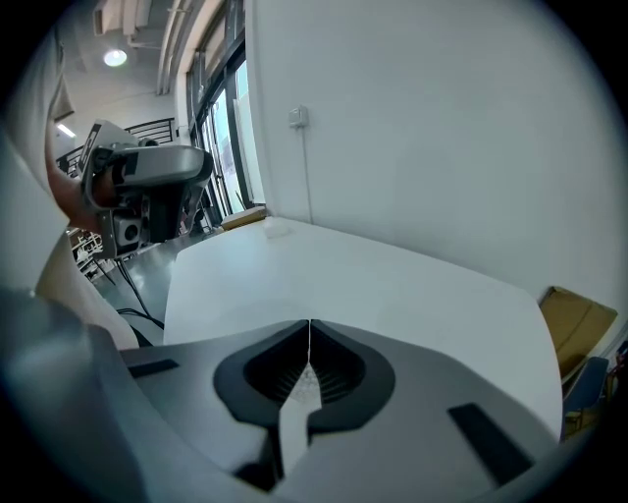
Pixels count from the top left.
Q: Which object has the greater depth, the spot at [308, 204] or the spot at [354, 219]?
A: the spot at [308, 204]
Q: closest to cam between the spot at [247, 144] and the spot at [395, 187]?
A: the spot at [395, 187]
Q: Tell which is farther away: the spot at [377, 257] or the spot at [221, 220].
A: the spot at [221, 220]
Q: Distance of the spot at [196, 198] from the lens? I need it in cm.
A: 12.8 cm
